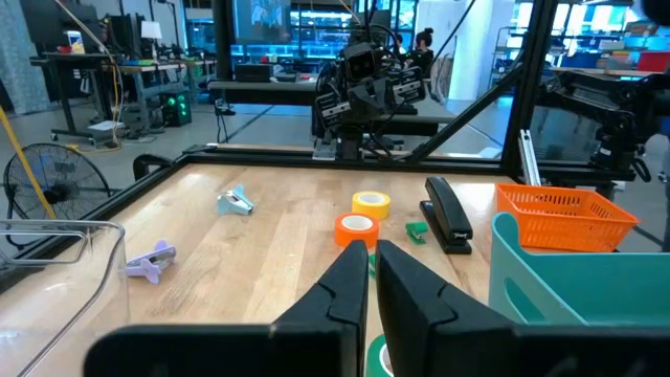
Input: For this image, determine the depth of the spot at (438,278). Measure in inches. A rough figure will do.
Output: It's 3 inches away.
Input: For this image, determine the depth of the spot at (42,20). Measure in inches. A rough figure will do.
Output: It's 146 inches away.
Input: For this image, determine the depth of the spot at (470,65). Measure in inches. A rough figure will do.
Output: It's 188 inches away.
